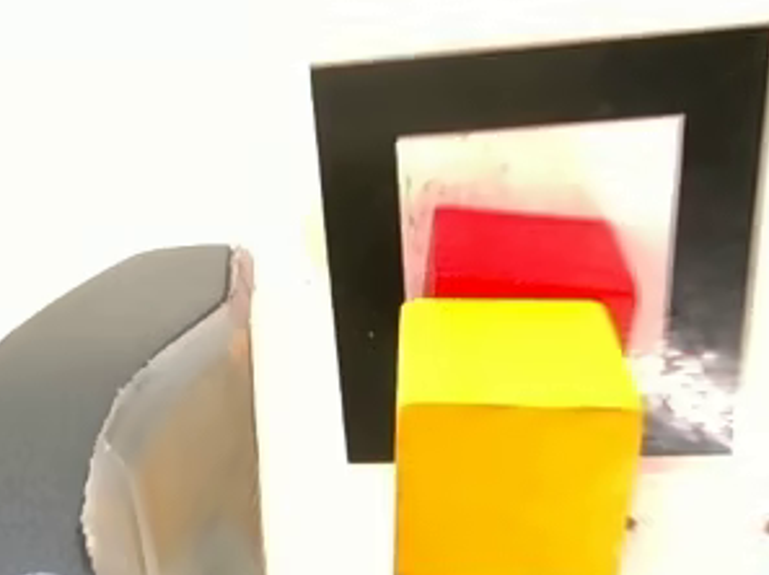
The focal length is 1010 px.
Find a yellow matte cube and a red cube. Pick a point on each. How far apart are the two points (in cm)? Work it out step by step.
Yellow matte cube: pixel (516, 389), depth ≈ 17.1 cm
Red cube: pixel (482, 252), depth ≈ 21.3 cm
Gap across the image ≈ 2.8 cm
Depth gap = 21.3 - 17.1 = 4.2 cm
Total distance = √(gap across the image² + depth gap²) = √(2.8² + 4.2²) = 5.0 cm
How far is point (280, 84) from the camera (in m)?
0.228
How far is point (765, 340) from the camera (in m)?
0.240
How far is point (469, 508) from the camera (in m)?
0.178
